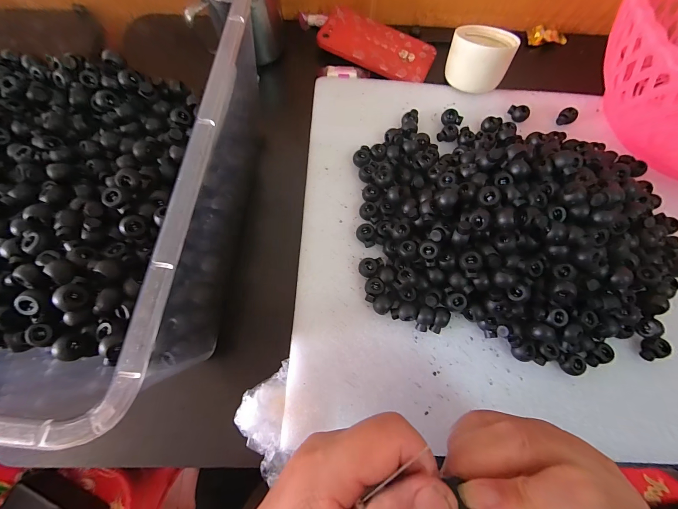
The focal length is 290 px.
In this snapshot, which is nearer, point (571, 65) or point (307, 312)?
point (307, 312)

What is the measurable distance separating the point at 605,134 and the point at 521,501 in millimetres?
381

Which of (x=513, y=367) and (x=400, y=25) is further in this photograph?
(x=400, y=25)

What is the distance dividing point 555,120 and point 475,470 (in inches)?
14.43

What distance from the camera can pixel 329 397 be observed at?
234mm

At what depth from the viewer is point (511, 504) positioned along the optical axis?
0.11 metres

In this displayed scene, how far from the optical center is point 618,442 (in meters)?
0.23

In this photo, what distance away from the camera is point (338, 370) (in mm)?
240

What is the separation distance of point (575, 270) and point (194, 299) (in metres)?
0.29

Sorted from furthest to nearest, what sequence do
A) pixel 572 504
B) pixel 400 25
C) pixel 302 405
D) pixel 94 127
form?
1. pixel 400 25
2. pixel 94 127
3. pixel 302 405
4. pixel 572 504

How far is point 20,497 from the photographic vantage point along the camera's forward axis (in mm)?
419

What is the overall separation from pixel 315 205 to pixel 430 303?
5.62 inches

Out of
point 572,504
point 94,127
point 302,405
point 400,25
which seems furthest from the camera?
point 400,25

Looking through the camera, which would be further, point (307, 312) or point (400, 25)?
point (400, 25)

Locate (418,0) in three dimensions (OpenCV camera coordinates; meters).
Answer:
(0.099, -0.317, 0.365)

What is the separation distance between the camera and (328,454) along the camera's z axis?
0.422 feet

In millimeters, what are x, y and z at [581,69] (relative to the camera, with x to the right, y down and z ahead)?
(325, -248, 391)

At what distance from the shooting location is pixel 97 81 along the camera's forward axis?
0.865 feet

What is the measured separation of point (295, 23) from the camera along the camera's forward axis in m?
0.38

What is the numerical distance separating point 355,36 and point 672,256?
393 millimetres

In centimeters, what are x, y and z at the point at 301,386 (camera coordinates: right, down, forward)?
(-3.0, 10.5, 23.3)

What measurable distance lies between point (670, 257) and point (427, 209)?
0.730 ft

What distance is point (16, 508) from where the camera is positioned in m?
0.42
